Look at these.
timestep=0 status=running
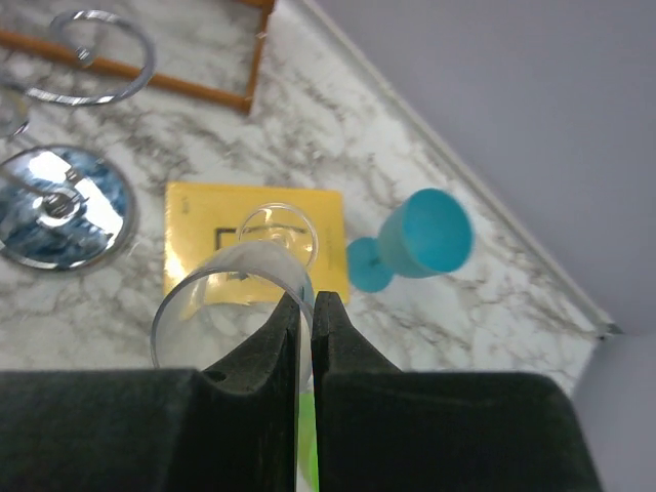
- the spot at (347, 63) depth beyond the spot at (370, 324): 9.2 cm
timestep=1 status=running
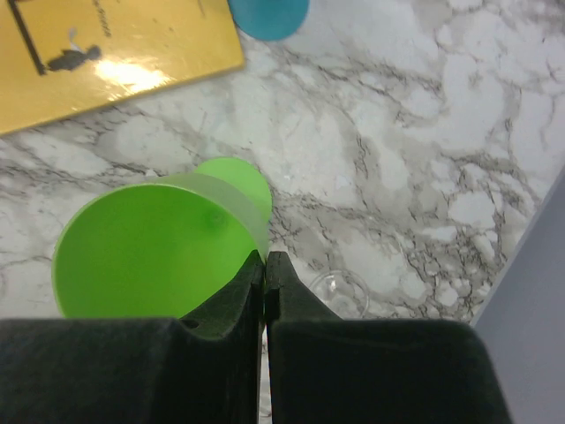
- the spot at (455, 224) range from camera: 36.6 cm
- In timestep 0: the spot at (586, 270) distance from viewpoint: 62.4 cm
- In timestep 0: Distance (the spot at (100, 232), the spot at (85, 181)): 6.0 cm
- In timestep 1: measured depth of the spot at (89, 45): 27.6 cm
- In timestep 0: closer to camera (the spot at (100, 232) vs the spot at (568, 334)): the spot at (100, 232)
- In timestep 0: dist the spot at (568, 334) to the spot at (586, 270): 10.5 cm
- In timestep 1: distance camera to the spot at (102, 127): 29.9 cm
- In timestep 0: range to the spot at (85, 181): 43.8 cm
